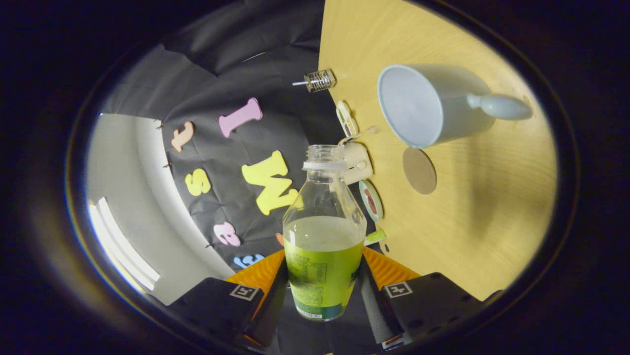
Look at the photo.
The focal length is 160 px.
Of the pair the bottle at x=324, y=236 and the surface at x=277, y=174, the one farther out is the surface at x=277, y=174.
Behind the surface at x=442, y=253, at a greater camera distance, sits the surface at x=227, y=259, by 86 centimetres.
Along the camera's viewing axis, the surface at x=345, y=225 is 10 centimetres out.
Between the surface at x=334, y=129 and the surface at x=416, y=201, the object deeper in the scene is the surface at x=334, y=129.
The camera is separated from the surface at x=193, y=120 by 73 centimetres.
